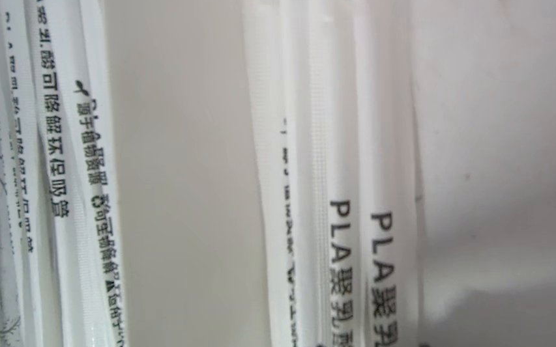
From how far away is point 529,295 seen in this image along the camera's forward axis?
8.3 centimetres

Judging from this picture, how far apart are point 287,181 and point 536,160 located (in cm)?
6.1

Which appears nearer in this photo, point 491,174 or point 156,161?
point 491,174

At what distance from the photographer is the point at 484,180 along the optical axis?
0.09 m

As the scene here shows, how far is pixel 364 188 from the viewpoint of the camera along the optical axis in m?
0.10

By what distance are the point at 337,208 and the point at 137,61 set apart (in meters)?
0.05

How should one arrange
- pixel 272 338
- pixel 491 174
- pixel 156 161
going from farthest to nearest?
pixel 272 338
pixel 156 161
pixel 491 174

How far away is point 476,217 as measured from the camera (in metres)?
0.09

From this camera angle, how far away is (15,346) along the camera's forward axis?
0.918ft

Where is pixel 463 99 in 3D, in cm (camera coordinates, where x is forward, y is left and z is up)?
(8.5, -3.9, 1.4)

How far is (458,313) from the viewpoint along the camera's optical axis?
0.306ft

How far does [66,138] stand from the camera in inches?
7.38

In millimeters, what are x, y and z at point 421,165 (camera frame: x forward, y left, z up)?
(93, -32, 2)

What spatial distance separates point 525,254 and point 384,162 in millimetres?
34

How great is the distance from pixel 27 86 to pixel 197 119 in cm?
11.5

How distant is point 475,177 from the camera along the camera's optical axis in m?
0.09

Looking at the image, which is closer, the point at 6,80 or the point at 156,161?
the point at 156,161

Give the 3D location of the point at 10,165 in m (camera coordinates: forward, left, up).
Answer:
(0.229, 0.117, 0.005)

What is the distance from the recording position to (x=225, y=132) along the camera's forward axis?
0.12 m

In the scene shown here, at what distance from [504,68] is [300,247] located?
0.06 meters

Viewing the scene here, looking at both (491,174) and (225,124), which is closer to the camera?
(491,174)

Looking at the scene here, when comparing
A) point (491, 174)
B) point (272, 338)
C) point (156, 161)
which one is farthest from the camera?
point (272, 338)

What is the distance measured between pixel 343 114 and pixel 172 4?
4.5 cm
